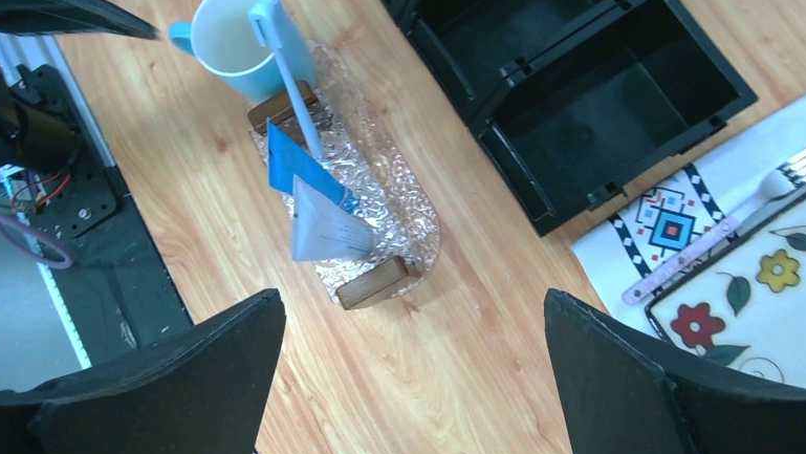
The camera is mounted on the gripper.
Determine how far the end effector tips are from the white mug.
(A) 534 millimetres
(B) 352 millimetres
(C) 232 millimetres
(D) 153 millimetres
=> (B)
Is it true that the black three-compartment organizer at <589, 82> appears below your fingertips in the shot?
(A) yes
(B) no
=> (B)
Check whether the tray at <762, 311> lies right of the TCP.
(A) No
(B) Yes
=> (B)
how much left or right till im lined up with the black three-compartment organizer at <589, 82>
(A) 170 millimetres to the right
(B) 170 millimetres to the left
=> (A)
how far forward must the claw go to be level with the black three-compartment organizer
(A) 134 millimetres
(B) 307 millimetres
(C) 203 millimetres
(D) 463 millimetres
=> (B)
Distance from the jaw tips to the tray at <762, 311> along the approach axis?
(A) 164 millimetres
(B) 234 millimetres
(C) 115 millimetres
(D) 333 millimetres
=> (C)
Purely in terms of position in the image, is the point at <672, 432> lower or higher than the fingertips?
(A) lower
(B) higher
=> (A)
